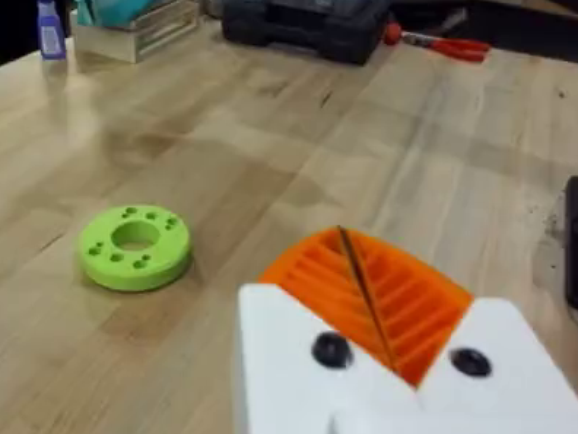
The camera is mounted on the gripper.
Query: Can you tell if the point at (307,177) is more than 710 mm away from the camera?
Result: No.
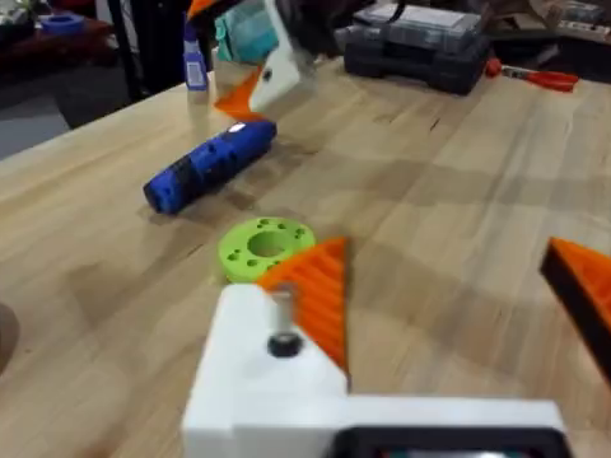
Query: Can you tell if the point at (539,322) is more than 800 mm away from the camera?
Result: No.
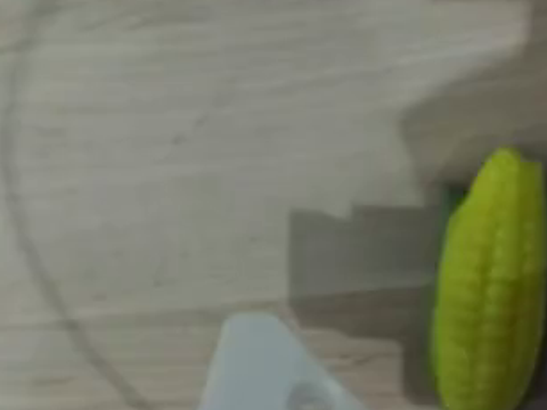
Query: Can you tell if the small yellow-green toy corn vegetable seen at (494,298) is more than 70 mm away from the camera?
Result: Yes.
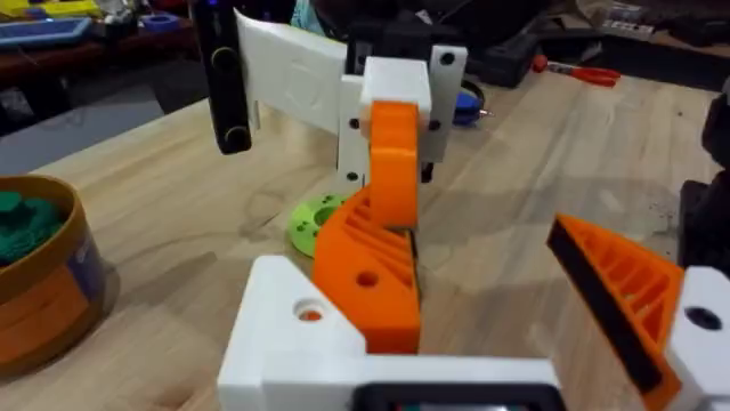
Query: Can you tell if the holder seen at (305,231) is more than 170 mm away from the camera?
Result: Yes.
